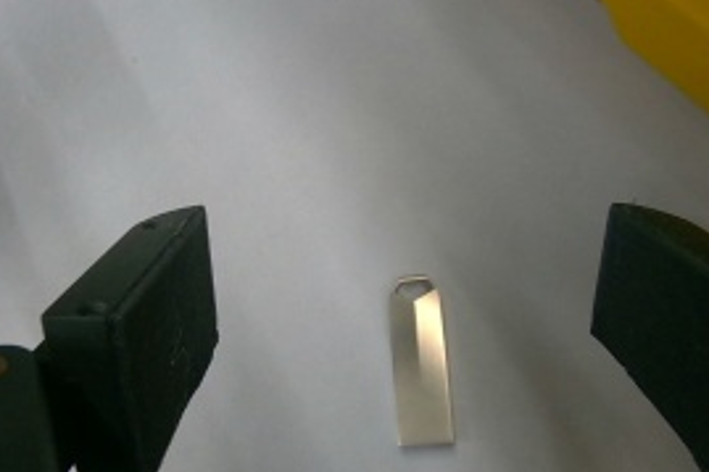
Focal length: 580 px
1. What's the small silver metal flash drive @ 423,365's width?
~1.2 cm.
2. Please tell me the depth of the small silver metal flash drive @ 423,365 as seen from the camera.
~13.0 cm.
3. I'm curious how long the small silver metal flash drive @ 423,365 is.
~3.8 cm.
